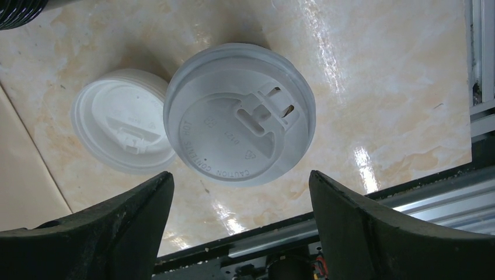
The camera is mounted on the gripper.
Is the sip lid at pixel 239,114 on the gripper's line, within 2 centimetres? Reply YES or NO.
NO
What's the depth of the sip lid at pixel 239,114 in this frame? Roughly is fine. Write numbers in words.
thirteen centimetres
